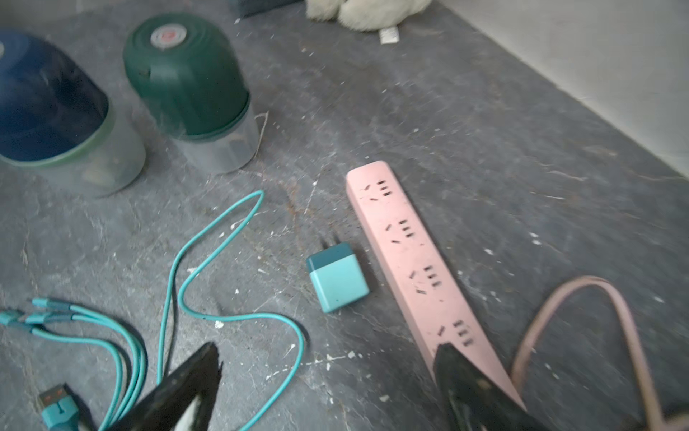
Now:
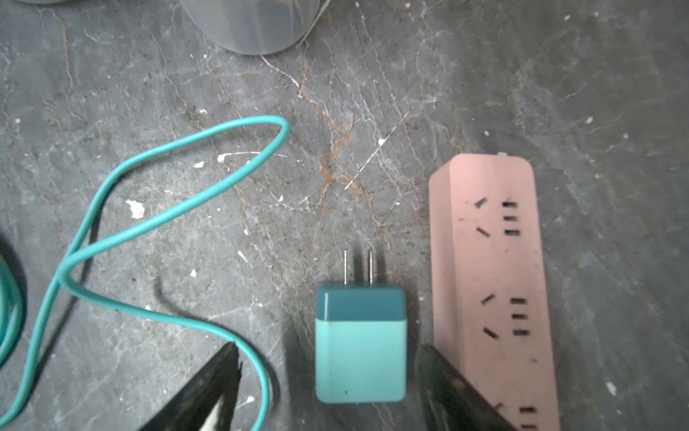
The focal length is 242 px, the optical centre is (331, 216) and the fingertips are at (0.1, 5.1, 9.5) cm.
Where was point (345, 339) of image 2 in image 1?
[326, 272]
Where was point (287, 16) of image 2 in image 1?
[245, 145]
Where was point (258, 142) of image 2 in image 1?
[250, 210]
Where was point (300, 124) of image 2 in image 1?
[269, 192]
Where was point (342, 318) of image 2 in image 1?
[321, 265]
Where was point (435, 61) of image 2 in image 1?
[327, 136]
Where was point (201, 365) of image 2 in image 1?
[257, 339]
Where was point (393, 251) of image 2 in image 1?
[342, 233]
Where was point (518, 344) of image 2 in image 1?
[411, 240]
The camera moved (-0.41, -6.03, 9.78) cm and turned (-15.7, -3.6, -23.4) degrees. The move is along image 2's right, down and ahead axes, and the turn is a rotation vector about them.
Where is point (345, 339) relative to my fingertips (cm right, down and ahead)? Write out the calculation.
In image 1: (326, 272)
Lens distortion: small
With the camera's turn undone = (326, 272) rotated by (15.7, 3.6, 23.4) degrees = (333, 203)
Disparity in y = 203 - 339 = -136 px
Pixels from centre = 203 - 216 = -13 px
Depth = (focal length × move down - pixels from centre × move ahead) / disparity = (242 × (-6.03) - (-13) × 9.78) / (-136) = (-1459.26 - (-127.14)) / (-136) = -1332.12 / (-136) = 9.8 cm
Right of the camera ≈ 0.6 cm
Down from the camera ≈ 4.6 cm
Offset = (right, down, depth) - fingertips = (0.6, 4.6, 9.8) - (0.1, 5.1, 9.5) = (0.5, -0.5, 0.3) cm
Would closing now pinch that exact spot? yes
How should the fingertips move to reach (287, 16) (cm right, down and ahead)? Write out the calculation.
In image 1: (245, 145)
Lens distortion: small, but non-square pixels can throw off triangulation
Estimated depth ≈ 13.5 cm
Right of the camera ≈ -2.5 cm
Down from the camera ≈ -10.4 cm
Offset = (right, down, depth) - fingertips = (-2.5, -10.4, 13.5) - (0.1, 5.1, 9.5) = (-2.6, -15.5, 4.0) cm
Would closing now pinch that exact spot? no
